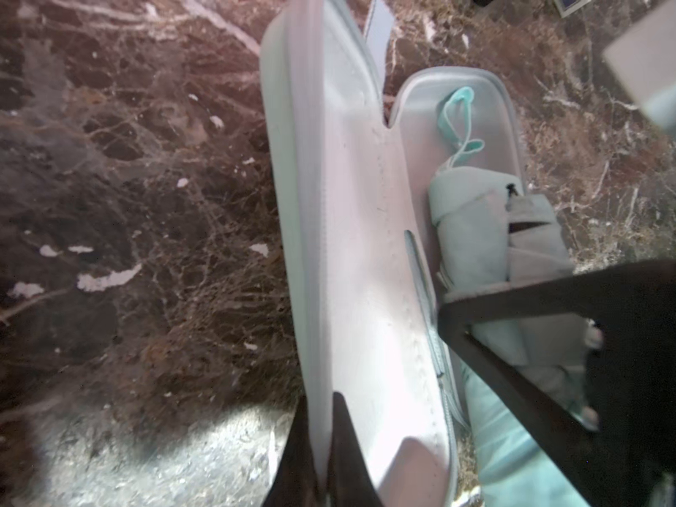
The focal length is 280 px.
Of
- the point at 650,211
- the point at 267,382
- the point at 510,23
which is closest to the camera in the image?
the point at 267,382

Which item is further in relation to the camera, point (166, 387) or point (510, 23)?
point (510, 23)

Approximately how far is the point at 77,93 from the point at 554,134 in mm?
290

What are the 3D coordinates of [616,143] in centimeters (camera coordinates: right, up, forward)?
(24.7, 9.2, 27.2)

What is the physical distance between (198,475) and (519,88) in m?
0.282

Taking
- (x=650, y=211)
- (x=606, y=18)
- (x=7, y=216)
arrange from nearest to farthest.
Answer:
(x=7, y=216)
(x=606, y=18)
(x=650, y=211)

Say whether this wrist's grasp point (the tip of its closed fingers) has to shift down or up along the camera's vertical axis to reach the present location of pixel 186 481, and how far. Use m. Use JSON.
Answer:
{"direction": "down", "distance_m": 0.036}

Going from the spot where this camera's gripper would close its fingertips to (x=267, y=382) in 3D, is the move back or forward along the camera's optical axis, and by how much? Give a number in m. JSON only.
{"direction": "forward", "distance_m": 0.028}

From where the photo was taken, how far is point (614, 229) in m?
0.267

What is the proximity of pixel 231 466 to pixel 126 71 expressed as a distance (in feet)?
0.501

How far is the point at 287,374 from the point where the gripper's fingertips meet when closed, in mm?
36

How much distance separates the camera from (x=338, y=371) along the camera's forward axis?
0.127 meters

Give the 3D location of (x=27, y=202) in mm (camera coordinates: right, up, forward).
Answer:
(-104, 16, 86)

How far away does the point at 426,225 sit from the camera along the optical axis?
165 millimetres

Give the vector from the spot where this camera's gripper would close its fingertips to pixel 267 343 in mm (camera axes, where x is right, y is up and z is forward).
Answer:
(-24, 11, 28)

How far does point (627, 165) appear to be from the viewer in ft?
0.920

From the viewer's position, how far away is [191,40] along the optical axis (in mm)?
109

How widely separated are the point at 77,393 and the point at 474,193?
0.181 m

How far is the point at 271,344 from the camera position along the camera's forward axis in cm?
12.5

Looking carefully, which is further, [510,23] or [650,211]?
[650,211]

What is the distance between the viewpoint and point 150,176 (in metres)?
0.103

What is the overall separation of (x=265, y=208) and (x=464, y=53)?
158 millimetres

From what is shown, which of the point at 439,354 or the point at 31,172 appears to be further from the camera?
the point at 439,354

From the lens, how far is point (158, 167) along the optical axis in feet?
0.343

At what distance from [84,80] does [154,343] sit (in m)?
0.093

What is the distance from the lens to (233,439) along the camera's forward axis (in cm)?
11.8

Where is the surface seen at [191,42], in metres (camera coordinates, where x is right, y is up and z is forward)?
(-0.060, 0.081, 0.109)
